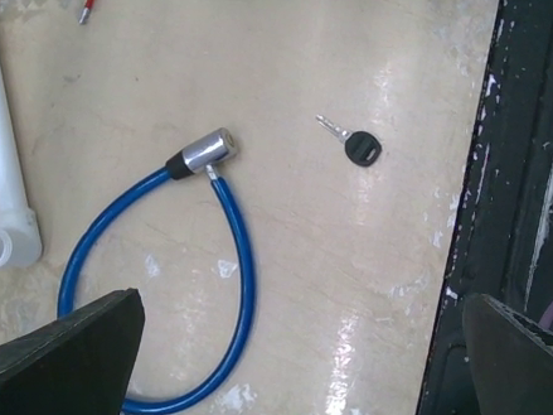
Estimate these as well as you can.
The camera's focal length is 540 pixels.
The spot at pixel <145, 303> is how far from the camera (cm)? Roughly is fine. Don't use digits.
Forty-nine centimetres

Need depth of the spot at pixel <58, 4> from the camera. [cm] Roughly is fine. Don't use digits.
Fifty-three centimetres

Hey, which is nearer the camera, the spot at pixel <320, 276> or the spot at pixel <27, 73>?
The spot at pixel <320, 276>

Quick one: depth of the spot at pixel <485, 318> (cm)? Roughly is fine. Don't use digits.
Twelve centimetres

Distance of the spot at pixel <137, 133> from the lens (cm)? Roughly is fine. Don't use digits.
Fifty centimetres

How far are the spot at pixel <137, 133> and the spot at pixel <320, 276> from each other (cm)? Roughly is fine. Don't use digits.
Twenty-one centimetres

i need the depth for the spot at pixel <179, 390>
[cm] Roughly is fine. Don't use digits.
Forty-seven centimetres

